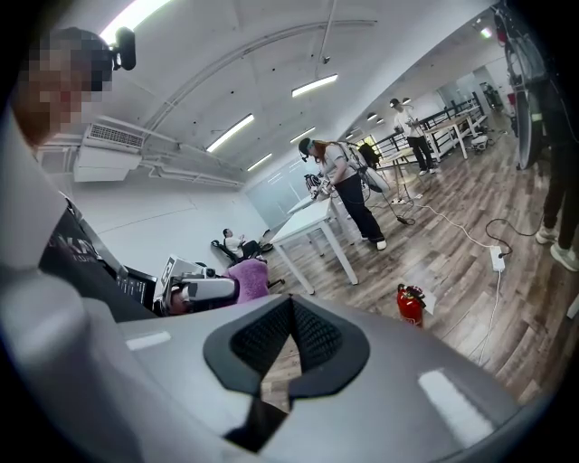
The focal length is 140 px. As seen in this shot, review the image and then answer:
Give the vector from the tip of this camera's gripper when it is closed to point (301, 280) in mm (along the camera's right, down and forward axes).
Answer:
(98, 482, 1263)

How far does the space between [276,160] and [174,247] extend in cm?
469.5

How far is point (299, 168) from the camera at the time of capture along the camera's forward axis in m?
5.13

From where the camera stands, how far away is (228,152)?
4.19m

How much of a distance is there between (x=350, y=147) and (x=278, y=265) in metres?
2.28

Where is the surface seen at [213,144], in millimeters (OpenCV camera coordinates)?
(-1628, -1738, 2295)

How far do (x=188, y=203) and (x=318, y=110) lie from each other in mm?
5507

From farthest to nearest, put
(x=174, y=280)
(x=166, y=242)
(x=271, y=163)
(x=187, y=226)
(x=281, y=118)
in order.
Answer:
(x=271, y=163)
(x=281, y=118)
(x=187, y=226)
(x=166, y=242)
(x=174, y=280)

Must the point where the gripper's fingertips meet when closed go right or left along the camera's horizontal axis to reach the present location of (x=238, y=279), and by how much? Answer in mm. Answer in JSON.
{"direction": "left", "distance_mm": 60}

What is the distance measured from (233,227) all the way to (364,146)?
178.00 inches

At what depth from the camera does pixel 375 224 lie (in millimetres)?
1398

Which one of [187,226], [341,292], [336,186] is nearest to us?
[341,292]

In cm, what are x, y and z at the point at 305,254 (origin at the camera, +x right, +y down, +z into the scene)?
(22.0, 44.8, 239.9)

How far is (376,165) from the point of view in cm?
340.3

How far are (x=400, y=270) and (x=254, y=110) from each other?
4606 millimetres

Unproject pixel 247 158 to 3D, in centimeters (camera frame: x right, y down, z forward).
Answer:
(-186.7, -290.5, 510.6)

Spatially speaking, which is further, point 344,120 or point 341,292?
point 344,120

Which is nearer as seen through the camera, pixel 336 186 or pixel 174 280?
pixel 174 280

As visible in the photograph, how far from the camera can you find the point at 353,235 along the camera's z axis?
1.98 metres

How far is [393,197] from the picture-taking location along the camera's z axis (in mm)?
2136

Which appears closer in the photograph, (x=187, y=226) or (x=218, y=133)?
(x=187, y=226)

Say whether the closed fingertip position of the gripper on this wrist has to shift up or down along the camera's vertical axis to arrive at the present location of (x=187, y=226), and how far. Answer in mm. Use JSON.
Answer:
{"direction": "up", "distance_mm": 113}

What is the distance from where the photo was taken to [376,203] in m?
2.38

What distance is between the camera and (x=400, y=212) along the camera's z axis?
167.9 centimetres

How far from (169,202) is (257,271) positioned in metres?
3.35

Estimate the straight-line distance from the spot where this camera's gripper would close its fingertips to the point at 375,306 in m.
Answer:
1.14

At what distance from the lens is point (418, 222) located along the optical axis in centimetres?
126.3
